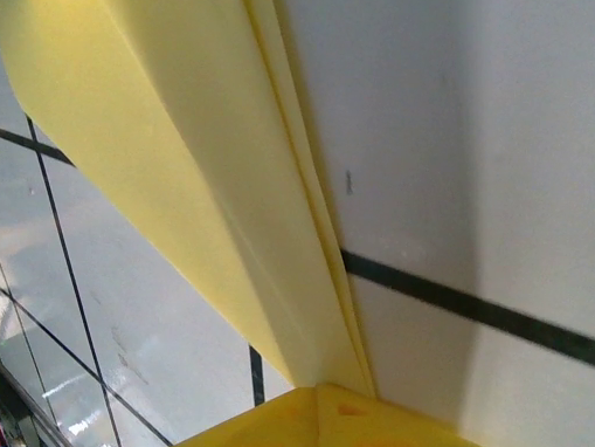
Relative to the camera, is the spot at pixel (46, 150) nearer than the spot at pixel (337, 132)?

no

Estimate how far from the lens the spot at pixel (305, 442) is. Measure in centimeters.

6.7

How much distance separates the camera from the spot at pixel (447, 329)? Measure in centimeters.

6.7

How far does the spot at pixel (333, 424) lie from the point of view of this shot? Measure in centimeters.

7.2

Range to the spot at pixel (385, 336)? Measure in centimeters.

7.6

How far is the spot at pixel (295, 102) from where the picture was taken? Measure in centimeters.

7.1

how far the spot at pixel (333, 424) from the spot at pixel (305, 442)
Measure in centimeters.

0.7

